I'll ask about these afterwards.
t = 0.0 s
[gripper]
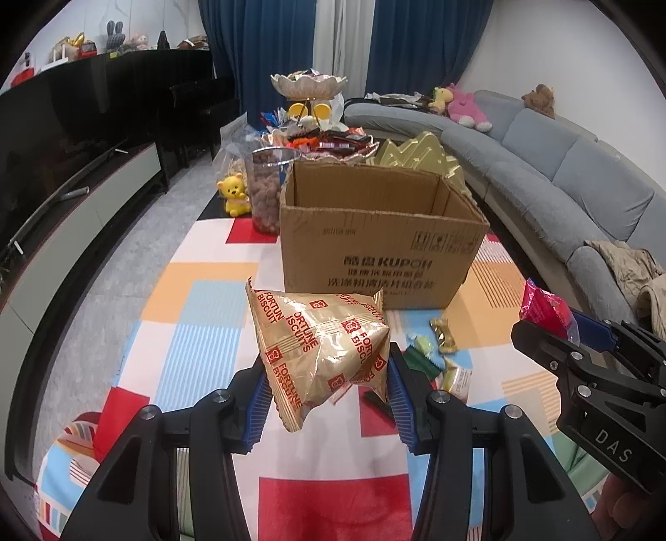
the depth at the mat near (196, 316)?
Approximately 32.0 centimeters
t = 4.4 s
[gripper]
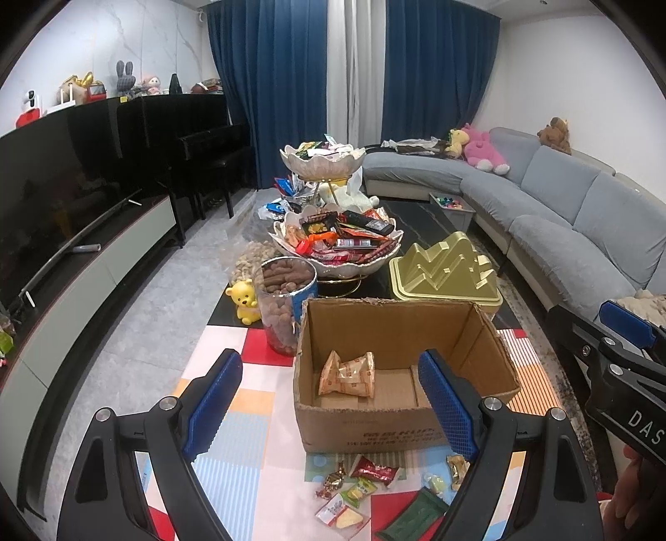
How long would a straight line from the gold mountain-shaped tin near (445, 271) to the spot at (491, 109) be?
Approximately 286.2 centimeters
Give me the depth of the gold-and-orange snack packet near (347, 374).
Approximately 33.2 centimeters
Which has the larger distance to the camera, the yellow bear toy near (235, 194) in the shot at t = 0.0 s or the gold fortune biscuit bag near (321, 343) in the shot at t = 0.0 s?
The yellow bear toy
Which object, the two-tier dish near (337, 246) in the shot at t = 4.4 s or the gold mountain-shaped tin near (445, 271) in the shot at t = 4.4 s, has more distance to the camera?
The two-tier dish
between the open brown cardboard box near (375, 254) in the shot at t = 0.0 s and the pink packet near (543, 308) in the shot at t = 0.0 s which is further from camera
The open brown cardboard box
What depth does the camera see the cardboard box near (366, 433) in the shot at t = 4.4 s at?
Approximately 22.4 centimeters
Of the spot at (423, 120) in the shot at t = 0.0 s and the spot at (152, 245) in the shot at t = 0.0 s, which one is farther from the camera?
The spot at (423, 120) in the shot at t = 0.0 s
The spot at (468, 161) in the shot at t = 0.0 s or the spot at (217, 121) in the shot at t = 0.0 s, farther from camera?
The spot at (217, 121) in the shot at t = 0.0 s
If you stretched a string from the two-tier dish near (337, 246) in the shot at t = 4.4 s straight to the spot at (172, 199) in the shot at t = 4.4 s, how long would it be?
Approximately 141.5 centimeters
